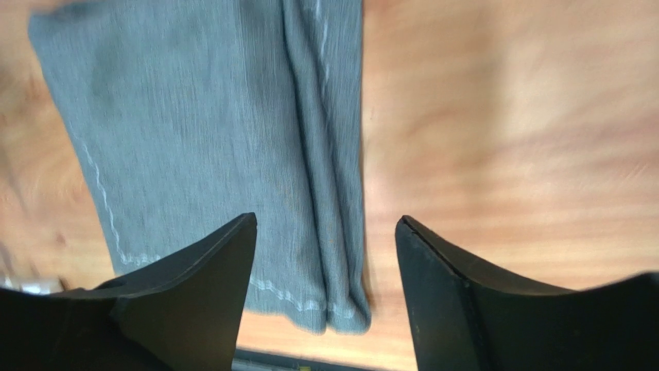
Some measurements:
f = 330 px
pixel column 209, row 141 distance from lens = 252 mm
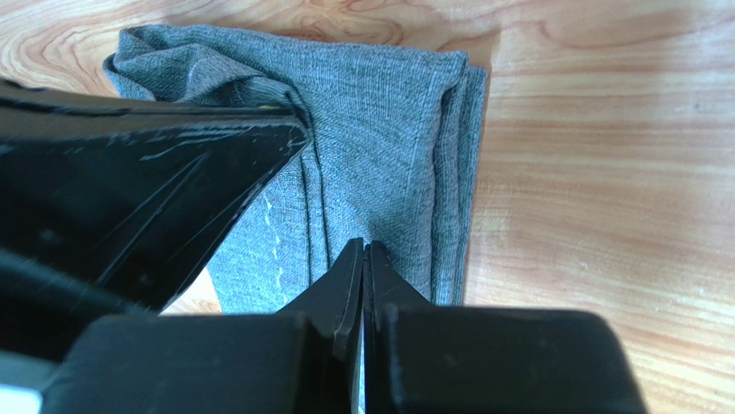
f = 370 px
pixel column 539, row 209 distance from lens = 124 mm
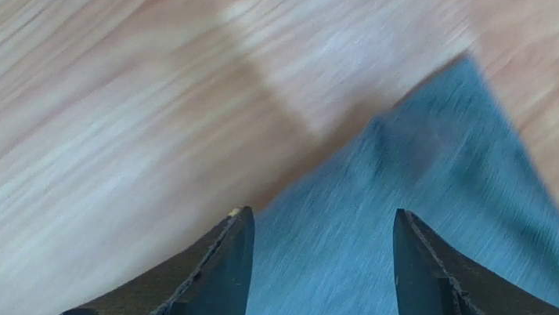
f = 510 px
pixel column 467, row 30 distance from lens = 184 mm
